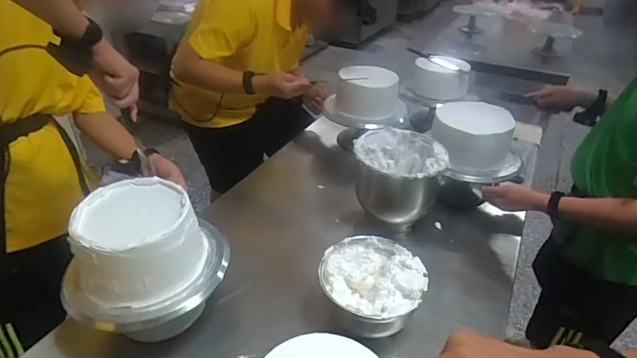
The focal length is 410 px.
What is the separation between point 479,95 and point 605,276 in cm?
59.9

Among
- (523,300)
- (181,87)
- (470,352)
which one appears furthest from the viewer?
(523,300)

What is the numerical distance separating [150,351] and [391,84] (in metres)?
0.979

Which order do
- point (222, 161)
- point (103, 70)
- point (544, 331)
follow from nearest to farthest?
point (103, 70) < point (544, 331) < point (222, 161)

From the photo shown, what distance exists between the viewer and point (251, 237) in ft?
4.015

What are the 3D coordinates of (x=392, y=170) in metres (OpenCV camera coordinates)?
(0.208, -0.023, 1.141)

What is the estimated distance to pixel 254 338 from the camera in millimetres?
787

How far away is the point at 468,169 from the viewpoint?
3.454 ft

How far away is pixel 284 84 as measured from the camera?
110.7 cm

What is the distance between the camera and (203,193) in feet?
7.501

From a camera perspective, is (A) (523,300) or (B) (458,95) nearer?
(B) (458,95)

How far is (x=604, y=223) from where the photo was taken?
2.779 feet

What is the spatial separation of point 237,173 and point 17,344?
90.6 centimetres

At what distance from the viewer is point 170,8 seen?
7.257 feet

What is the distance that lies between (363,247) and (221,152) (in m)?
0.875

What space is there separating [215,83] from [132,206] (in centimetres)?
54.5

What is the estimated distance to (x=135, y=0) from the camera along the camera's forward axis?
1034mm

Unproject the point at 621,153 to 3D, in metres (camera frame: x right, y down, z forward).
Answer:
(0.689, -0.058, 0.925)

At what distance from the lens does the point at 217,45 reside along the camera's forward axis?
1.121m

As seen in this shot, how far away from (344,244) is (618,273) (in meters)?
0.634

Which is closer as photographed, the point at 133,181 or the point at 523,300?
the point at 133,181

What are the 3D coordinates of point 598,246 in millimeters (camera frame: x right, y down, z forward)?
(659, 158, 960)

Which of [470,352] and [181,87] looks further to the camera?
[181,87]
